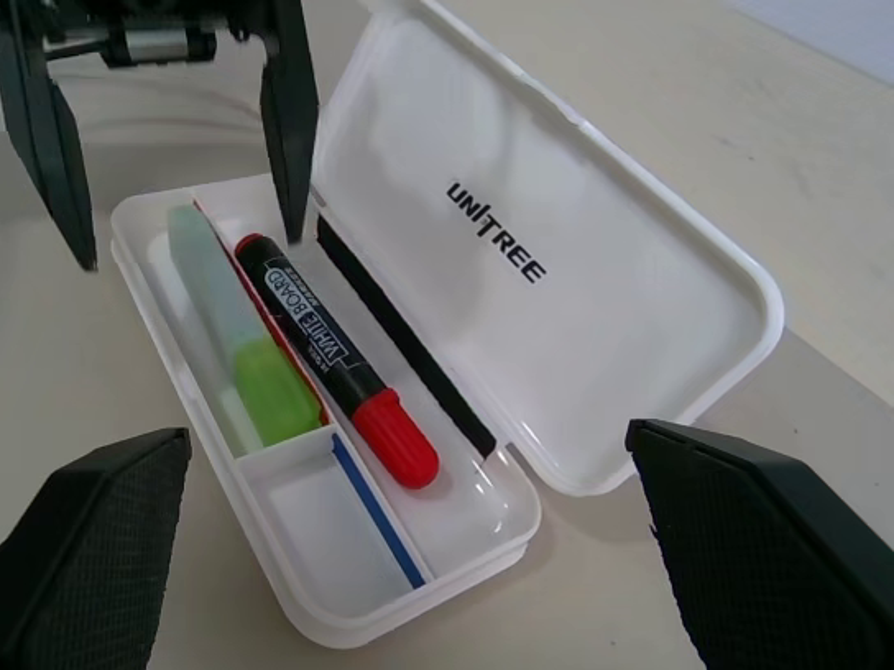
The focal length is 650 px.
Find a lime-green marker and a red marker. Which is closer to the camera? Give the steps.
Lime-green marker: pixel (281, 406), depth: about 20.3 cm
Red marker: pixel (311, 329), depth: about 22.9 cm
Compare the depths: 20.3 < 22.9
Closer: lime-green marker
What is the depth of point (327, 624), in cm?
17.1
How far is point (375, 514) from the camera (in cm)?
20.3
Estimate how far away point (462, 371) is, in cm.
23.0
